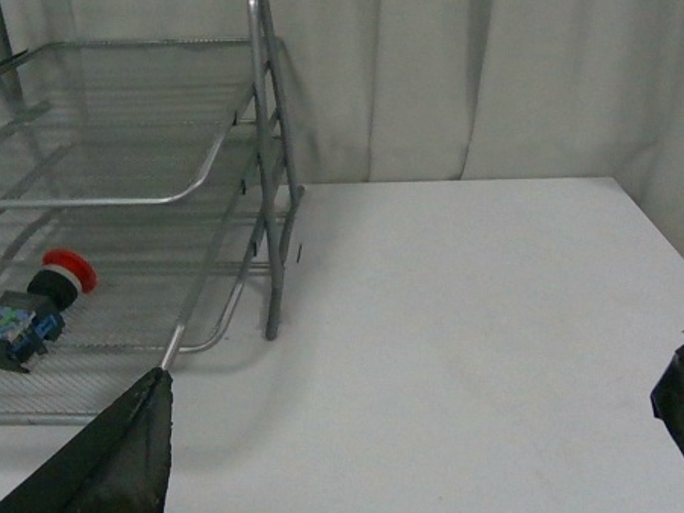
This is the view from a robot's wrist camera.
Checking point (284,210) against point (205,494), the one with less depth is point (205,494).
Along the camera's viewing axis, point (273,358) is 49.0 cm out.
Point (284,210) and point (273,358) sit about 23.1 cm from each other.
The direct distance between point (214,44) and point (668,196) works out to 54.4 cm.
The camera's distance to point (463,15) comes out to 62.3 cm.
Point (284,412) and point (205,494) are 8.0 cm apart.
The distance from the camera to point (214,44) is 63.2 cm.
In camera coordinates, point (284,412) has a depth of 44.3 cm.
